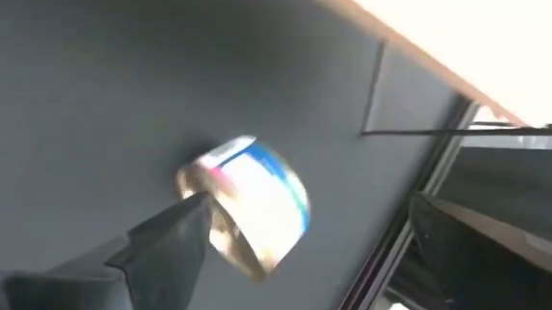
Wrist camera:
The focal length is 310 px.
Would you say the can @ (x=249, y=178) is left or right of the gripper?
That's left.

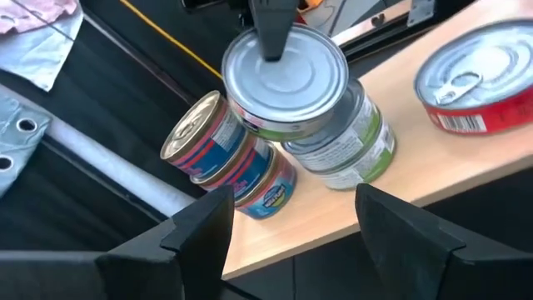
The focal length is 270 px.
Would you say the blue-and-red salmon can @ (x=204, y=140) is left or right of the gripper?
That's left.

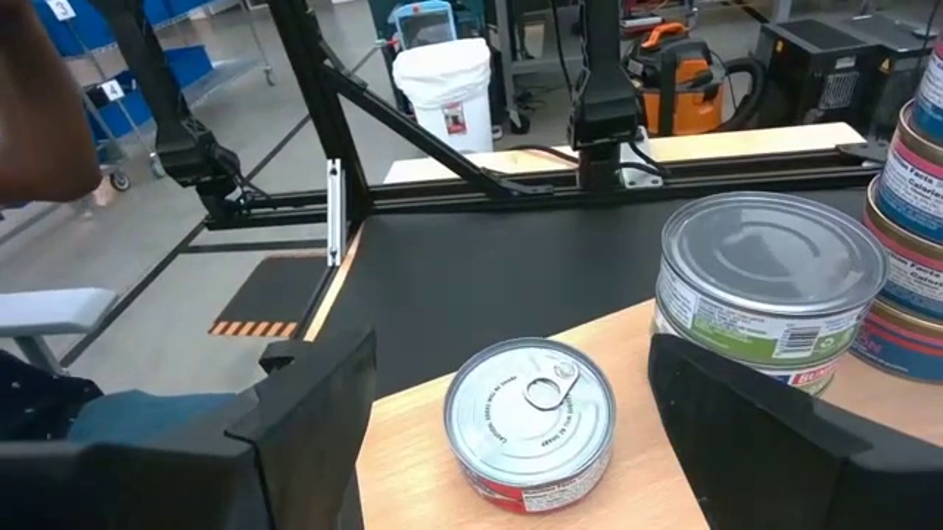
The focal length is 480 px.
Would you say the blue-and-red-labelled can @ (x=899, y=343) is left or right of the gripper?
That's right.

